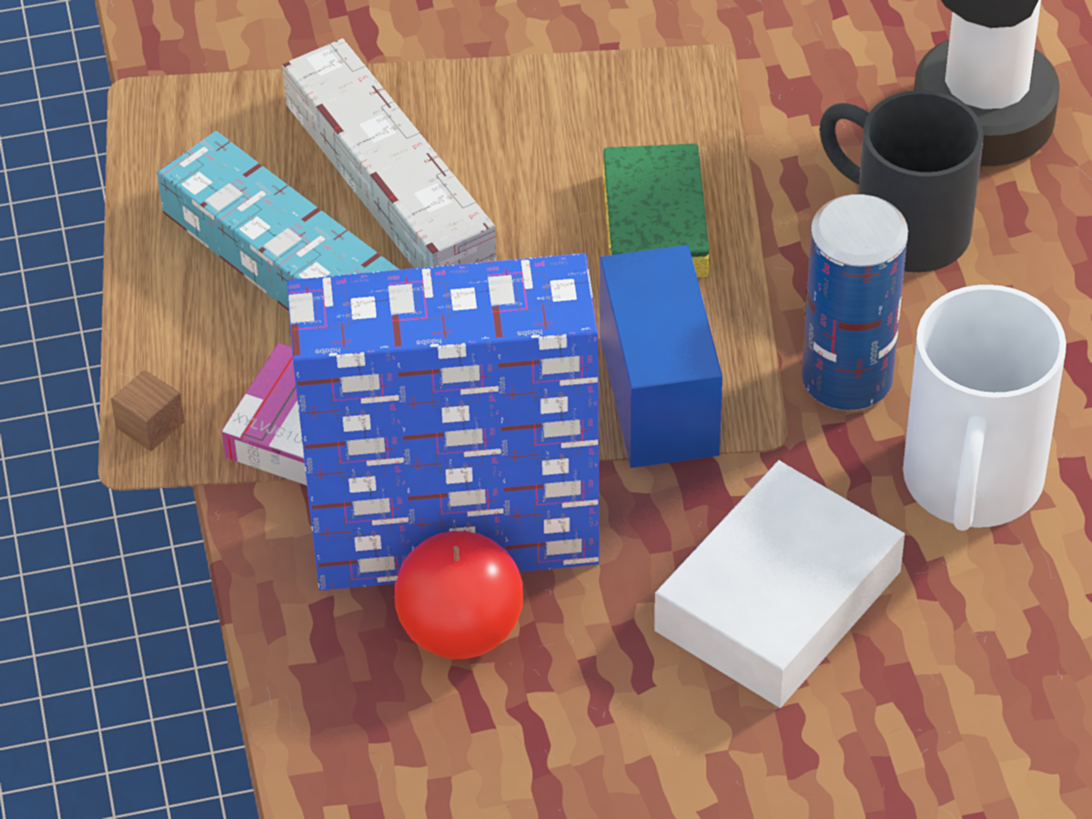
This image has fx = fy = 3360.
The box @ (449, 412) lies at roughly 5.8ft from the camera.
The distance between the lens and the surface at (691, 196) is 6.6ft.
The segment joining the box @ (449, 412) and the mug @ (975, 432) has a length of 0.9ft.
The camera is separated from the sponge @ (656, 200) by 6.6ft.
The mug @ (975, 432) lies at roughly 5.9ft from the camera.
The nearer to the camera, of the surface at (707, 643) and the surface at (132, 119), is the surface at (707, 643).
